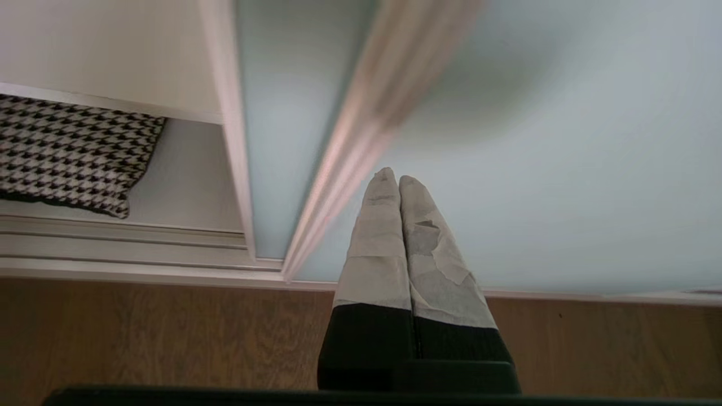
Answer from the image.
Query: Work out how far pixel (80,199) is from the camera's viewpoint. Give it in centimetres.
Result: 61.4cm.
Query: Quick one: depth of pixel (226,316) (centimetres)?
Result: 80.5cm.
Query: Is pixel (554,366) more distant from the camera than 60cm?
Result: Yes.
